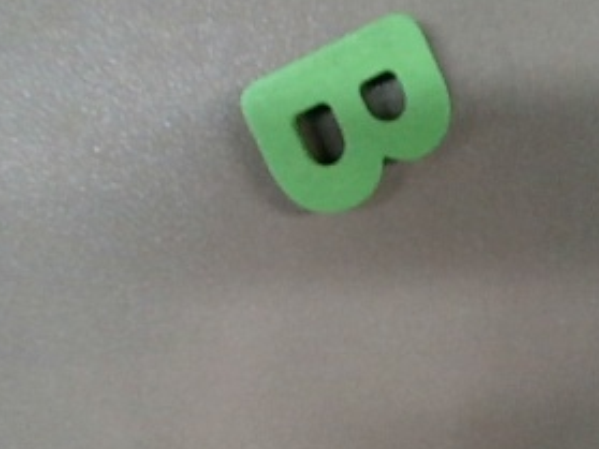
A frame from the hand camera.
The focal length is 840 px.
Taking its longest dimension, the small green letter at column 359, row 104 measures about 31 mm.
In reality, the small green letter at column 359, row 104 is 22 mm wide.
The small green letter at column 359, row 104 sits 132 mm from the camera.
